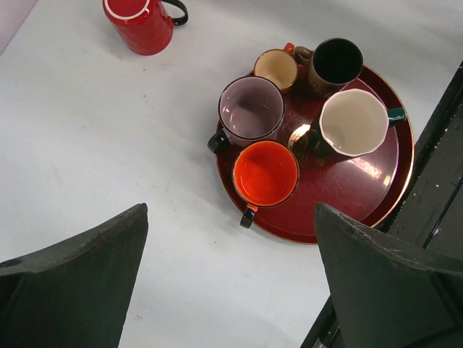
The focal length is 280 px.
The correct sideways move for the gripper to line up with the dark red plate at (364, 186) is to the right.
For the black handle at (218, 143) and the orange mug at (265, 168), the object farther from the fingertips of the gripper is the orange mug.
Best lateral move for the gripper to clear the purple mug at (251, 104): left.
